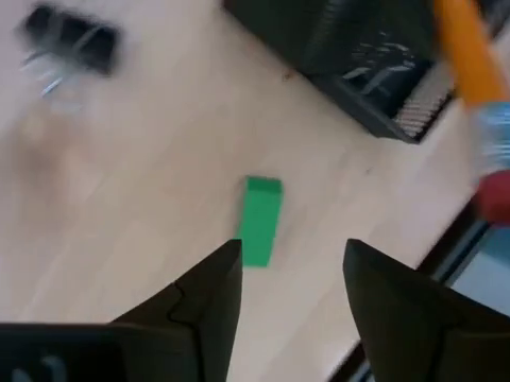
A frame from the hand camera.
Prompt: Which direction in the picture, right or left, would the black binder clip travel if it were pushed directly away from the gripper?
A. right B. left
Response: B

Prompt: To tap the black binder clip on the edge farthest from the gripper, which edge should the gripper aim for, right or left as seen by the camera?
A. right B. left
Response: B

